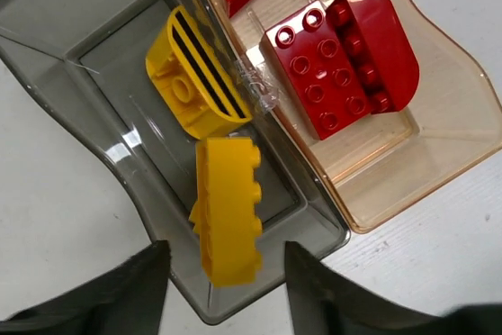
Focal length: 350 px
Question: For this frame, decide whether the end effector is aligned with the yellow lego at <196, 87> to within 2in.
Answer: yes

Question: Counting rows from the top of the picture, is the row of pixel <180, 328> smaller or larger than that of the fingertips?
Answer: larger

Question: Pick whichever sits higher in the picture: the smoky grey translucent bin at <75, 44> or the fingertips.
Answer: the smoky grey translucent bin at <75, 44>

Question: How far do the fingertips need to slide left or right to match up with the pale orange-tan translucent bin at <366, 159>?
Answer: right 3.3in

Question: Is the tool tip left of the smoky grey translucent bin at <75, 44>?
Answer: no

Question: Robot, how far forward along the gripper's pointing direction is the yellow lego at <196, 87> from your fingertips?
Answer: 2.6in

